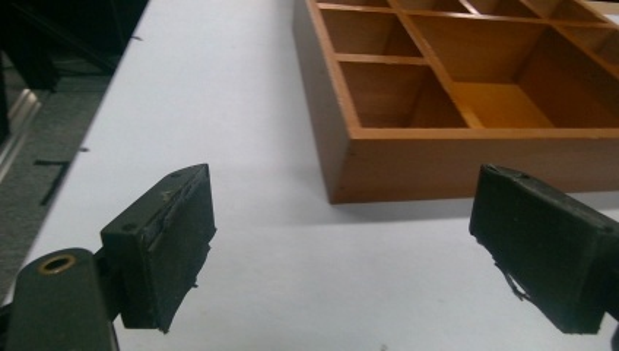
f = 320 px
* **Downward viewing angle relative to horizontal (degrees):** 50
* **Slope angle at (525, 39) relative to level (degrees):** 85
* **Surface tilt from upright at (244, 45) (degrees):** 90
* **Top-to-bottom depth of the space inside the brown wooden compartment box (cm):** 4.9
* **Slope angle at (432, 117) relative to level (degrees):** 89
